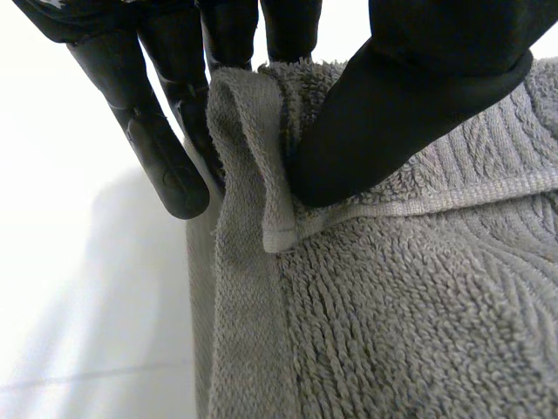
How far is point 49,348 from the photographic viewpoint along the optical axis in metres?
0.102

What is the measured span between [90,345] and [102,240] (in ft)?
0.149

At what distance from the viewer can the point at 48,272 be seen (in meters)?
0.124

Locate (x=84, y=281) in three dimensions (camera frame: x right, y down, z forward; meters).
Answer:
(-0.069, 0.024, 0.120)

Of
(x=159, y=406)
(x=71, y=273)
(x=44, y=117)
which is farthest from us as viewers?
(x=44, y=117)

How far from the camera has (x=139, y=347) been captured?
100 millimetres

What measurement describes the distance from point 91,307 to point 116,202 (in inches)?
2.14

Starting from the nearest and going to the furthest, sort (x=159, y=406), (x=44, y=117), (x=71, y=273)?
(x=159, y=406) → (x=71, y=273) → (x=44, y=117)

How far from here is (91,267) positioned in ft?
0.408

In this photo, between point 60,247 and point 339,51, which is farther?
point 339,51

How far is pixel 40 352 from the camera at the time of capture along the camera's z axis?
10.1 centimetres

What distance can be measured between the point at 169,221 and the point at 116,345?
0.052 meters

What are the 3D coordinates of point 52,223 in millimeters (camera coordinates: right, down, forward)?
(-97, 5, 146)

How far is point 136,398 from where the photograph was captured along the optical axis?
90 mm

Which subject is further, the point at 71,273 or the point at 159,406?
the point at 71,273

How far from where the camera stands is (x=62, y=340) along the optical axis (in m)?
0.104

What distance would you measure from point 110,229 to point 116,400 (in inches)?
2.76

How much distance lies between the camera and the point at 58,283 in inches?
4.74

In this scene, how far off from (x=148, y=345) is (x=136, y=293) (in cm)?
2.0

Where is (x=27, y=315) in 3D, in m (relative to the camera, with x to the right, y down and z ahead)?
(-0.083, 0.034, 0.111)

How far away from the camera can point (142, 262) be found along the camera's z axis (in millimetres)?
124
